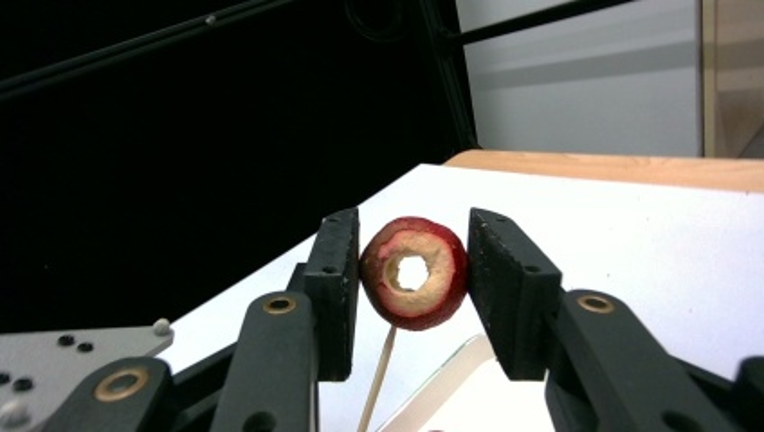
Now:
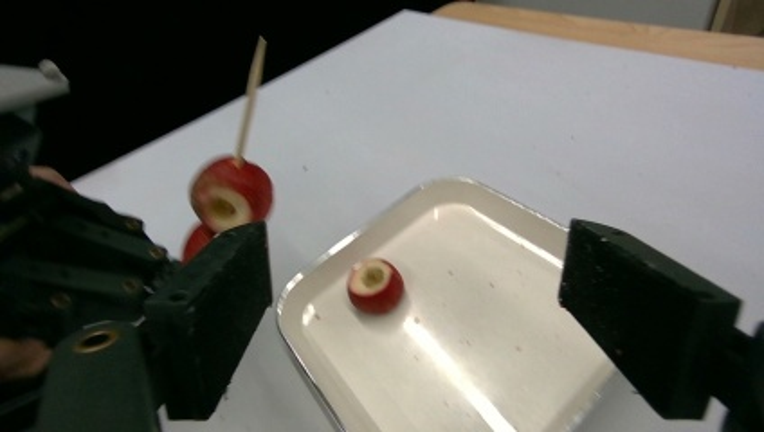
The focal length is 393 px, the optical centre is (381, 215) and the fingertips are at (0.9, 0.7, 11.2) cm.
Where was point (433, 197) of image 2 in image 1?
[481, 352]
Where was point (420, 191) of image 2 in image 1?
[468, 347]
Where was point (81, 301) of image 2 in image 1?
out of view
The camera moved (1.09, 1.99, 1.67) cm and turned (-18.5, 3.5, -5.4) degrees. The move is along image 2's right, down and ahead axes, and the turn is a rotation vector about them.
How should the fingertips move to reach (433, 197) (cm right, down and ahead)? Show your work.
Match in image 1: (481, 352)
Lens distortion: small
With the camera's turn undone = (481, 352) rotated by (18.5, -3.5, 5.4) degrees = (444, 226)
Disparity in y = 226 - 197 = 29 px
Pixels from centre = 226 - 215 = 11 px
Depth = (focal length * move down - pixels from centre * move ahead) / disparity = (393 * 1.99 - 11 * 1.67) / 29 = (782.07 - 18.37) / 29 = 763.7 / 29 = 26.3 cm
Right of the camera = (x - centre x) * depth / focal length = (433 - 381) * 26.3 / 393 = 3.5 cm
Down from the camera = (y - centre y) * depth / focal length = (197 - 215) * 26.3 / 393 = -1.2 cm
Offset = (right, down, depth) - fingertips = (3.5, -1.2, 26.3) - (0.9, 0.7, 11.2) = (2.6, -1.9, 15.1) cm
Between the fingers? no
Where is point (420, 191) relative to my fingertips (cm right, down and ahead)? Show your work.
Match in image 1: (468, 347)
Lens distortion: small
With the camera's turn undone = (468, 347) rotated by (18.5, -3.5, 5.4) degrees = (433, 221)
Disparity in y = 221 - 191 = 30 px
Pixels from centre = 221 - 215 = 6 px
Depth = (focal length * move down - pixels from centre * move ahead) / disparity = (393 * 1.99 - 6 * 1.67) / 30 = (782.07 - 10.02) / 30 = 772.05 / 30 = 25.7 cm
Right of the camera = (x - centre x) * depth / focal length = (420 - 381) * 25.7 / 393 = 2.6 cm
Down from the camera = (y - centre y) * depth / focal length = (191 - 215) * 25.7 / 393 = -1.6 cm
Offset = (right, down, depth) - fingertips = (2.6, -1.6, 25.7) - (0.9, 0.7, 11.2) = (1.7, -2.3, 14.5) cm
Between the fingers? no
